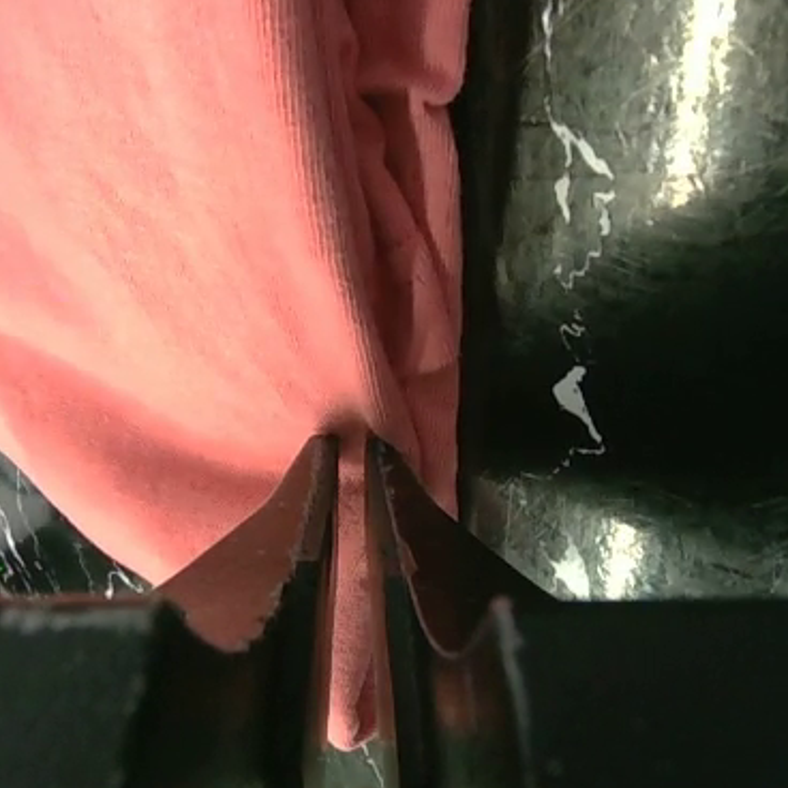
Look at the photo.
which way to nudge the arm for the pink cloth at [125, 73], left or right Left.
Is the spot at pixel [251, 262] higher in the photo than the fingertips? Yes.
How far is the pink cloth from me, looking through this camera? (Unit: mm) Approximately 115 mm.
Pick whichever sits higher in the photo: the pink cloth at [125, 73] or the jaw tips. The pink cloth at [125, 73].
